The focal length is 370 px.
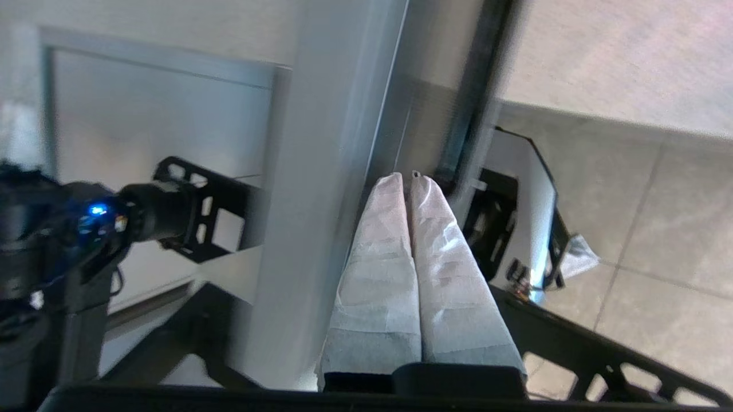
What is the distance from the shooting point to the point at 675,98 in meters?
0.286

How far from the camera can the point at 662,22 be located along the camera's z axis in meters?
0.281

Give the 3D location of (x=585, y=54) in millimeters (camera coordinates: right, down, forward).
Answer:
(181, -127, 303)

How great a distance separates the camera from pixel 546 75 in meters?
0.317

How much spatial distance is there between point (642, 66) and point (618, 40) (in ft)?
0.092

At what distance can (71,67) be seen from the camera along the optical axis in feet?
1.902

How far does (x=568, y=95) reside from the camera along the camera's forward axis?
31.3 cm

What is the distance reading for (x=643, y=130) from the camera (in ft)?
0.993

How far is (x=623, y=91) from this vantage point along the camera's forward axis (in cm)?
29.8

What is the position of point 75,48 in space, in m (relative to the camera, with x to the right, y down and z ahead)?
(-0.458, -0.249, 0.572)

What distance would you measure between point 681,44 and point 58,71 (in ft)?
2.624

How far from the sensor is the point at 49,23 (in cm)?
57.2

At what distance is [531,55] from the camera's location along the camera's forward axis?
0.318 meters

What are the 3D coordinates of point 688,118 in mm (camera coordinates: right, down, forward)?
(251, -70, 285)
